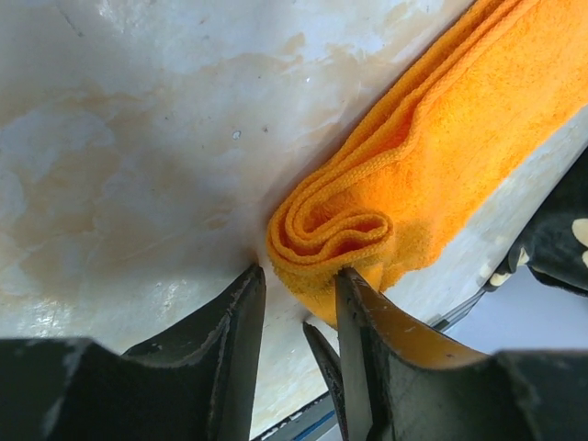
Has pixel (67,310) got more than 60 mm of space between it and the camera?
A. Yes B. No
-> A. Yes
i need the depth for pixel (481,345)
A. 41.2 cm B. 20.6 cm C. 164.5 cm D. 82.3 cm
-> D. 82.3 cm
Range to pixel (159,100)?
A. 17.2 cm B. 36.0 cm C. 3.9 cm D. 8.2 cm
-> D. 8.2 cm
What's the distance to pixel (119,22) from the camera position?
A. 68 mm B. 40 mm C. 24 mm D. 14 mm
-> A. 68 mm
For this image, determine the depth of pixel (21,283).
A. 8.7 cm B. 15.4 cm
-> A. 8.7 cm
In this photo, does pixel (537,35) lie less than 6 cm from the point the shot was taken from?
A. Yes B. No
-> B. No
